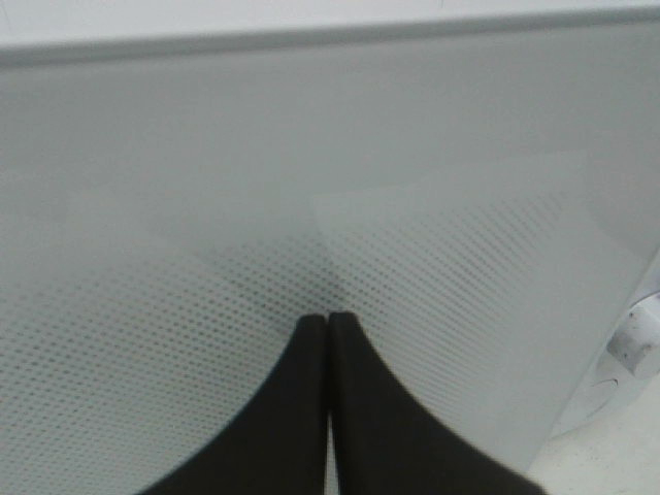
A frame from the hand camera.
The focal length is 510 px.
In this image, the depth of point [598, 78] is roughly 13.4 cm.
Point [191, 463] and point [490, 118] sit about 10.3 cm from each other.
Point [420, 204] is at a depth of 13.2 cm.
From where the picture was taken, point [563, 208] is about 15.1 cm away.
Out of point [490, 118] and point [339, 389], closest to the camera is point [339, 389].
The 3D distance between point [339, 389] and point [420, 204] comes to 6.0 cm.
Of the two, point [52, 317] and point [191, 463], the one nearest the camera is point [191, 463].
